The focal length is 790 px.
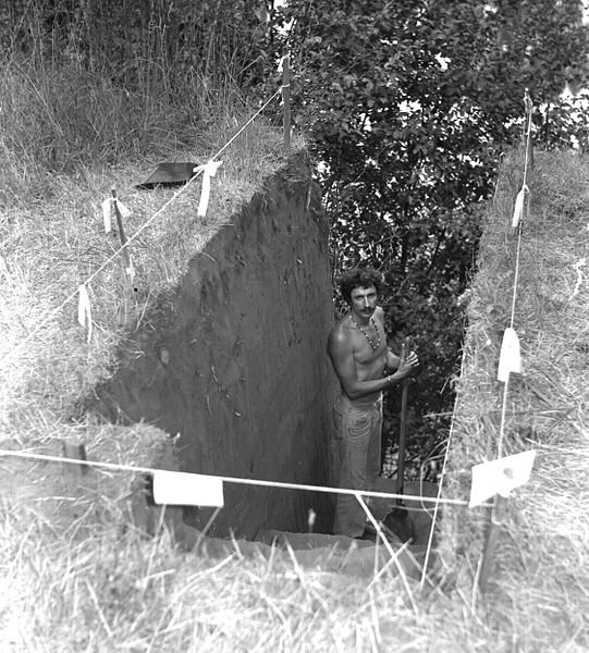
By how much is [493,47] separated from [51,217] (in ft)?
16.1

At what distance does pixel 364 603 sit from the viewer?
2312 millimetres

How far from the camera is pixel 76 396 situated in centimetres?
329

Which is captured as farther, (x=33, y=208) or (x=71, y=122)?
(x=71, y=122)

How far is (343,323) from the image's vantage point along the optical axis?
573 cm

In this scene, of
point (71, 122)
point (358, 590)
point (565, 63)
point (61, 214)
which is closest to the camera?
point (358, 590)

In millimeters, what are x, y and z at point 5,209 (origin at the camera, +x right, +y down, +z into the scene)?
(-1854, -752, 5086)

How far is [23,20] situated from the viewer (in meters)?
6.62

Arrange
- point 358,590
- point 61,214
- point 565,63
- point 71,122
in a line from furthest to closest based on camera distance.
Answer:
1. point 565,63
2. point 71,122
3. point 61,214
4. point 358,590

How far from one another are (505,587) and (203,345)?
8.04ft

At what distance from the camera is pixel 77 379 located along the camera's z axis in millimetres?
3414

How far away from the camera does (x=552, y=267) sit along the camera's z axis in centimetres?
465

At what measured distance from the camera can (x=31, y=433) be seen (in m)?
3.08

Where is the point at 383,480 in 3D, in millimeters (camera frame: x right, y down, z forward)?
(919, 1586, 8148)

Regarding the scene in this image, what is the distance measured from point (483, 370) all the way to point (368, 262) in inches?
210

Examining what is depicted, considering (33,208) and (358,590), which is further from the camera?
(33,208)

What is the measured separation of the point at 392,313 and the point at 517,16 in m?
3.17

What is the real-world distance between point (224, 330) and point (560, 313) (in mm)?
1901

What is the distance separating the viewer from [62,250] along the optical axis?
455 centimetres

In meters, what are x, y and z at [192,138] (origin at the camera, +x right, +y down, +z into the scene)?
(-0.82, -1.50, 6.30)

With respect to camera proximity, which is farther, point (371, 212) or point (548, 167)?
point (371, 212)

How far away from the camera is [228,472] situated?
456cm

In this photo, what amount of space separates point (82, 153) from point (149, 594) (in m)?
4.20
